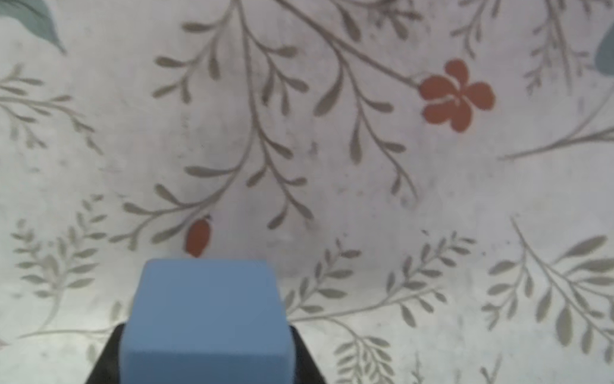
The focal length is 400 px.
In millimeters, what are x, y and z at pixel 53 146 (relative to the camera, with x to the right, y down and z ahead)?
(-72, -11, 101)

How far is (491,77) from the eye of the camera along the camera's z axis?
122 millimetres

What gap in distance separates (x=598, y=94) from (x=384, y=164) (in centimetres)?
5.9

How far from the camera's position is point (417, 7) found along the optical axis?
0.112 meters

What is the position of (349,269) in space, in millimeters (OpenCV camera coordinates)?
(11, 20, 128)

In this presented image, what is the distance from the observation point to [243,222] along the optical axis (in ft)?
0.389

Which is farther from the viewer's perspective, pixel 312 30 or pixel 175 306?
pixel 312 30

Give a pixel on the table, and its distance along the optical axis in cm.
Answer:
(257, 81), 10.9 cm

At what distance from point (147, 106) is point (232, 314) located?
58 millimetres

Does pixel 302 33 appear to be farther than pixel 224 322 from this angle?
Yes

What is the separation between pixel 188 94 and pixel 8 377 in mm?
102

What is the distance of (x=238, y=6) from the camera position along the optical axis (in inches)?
4.03

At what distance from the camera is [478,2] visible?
4.54 inches

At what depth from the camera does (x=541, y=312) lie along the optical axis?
0.143 metres

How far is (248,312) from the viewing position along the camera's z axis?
0.081 meters

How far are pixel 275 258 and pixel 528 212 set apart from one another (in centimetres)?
7.2

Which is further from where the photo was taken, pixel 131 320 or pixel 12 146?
pixel 12 146

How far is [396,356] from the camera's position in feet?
0.455
